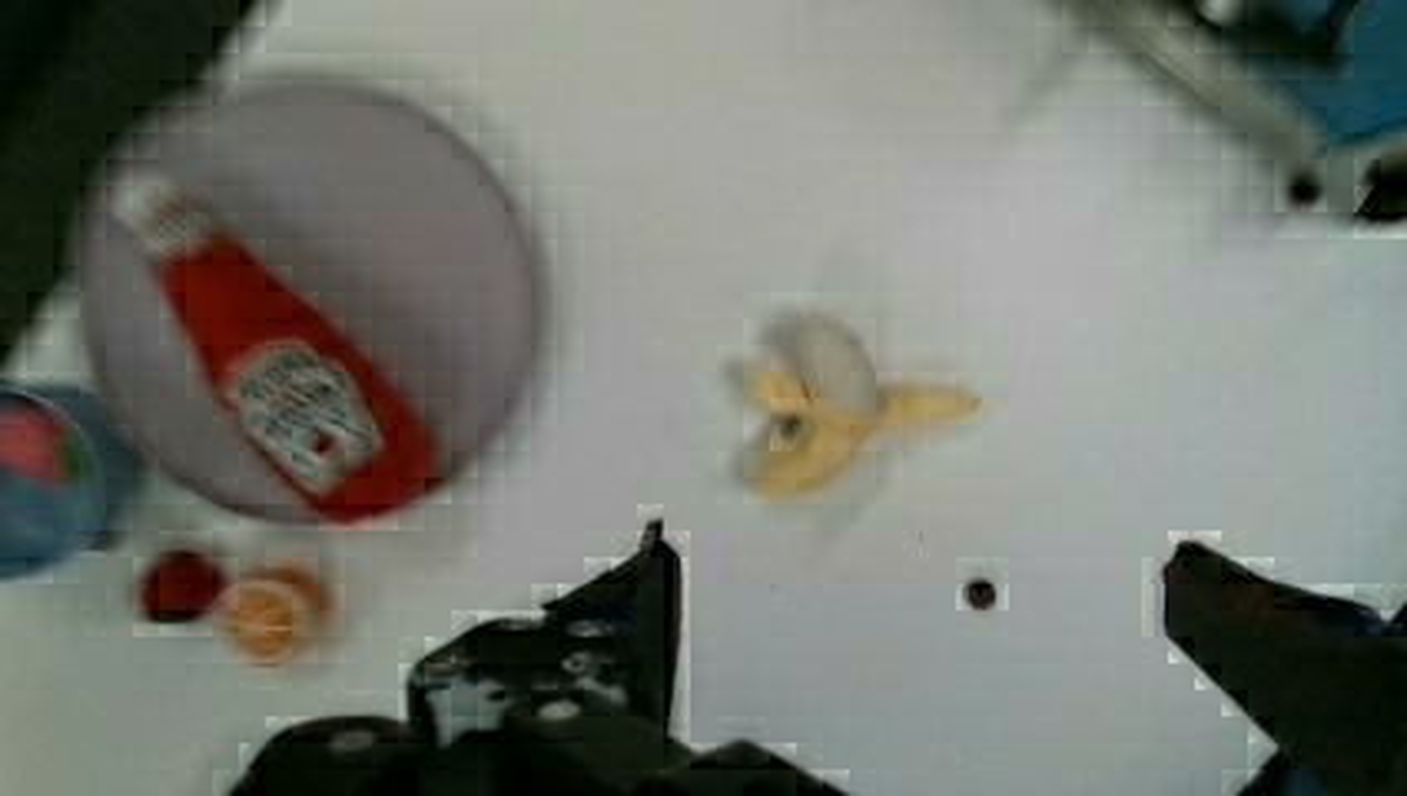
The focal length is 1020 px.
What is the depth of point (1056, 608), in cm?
55.6
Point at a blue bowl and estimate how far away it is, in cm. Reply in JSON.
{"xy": [54, 515], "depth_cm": 52.3}
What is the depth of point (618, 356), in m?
0.563
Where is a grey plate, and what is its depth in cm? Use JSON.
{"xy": [340, 180], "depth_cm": 54.9}
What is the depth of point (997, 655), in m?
0.554
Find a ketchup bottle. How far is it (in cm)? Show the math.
Pixel: (310, 402)
Opposite edges: (117, 211), (405, 500)
Span in the image = sqrt((405 - 117)^2 + (500 - 211)^2) = 408 px
Physical span ≈ 21.2 cm
Distance from the camera = focal length * physical span / span in the image = 1020 * 21.2 / 408 = 53.0 cm
